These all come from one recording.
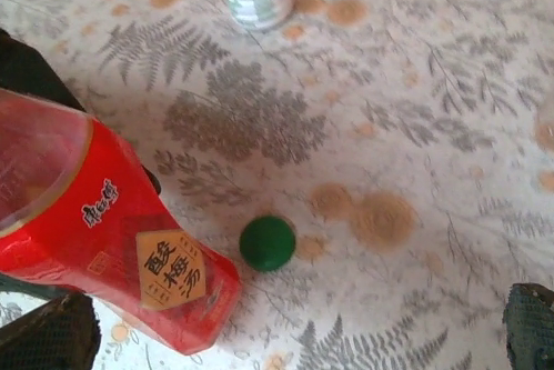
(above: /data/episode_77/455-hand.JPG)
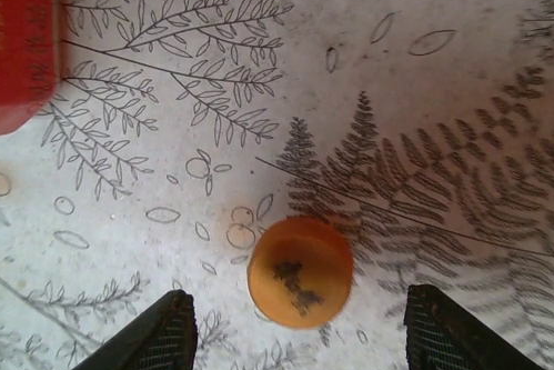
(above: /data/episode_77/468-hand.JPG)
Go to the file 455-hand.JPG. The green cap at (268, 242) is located 9 in from the end effector's fingertips.
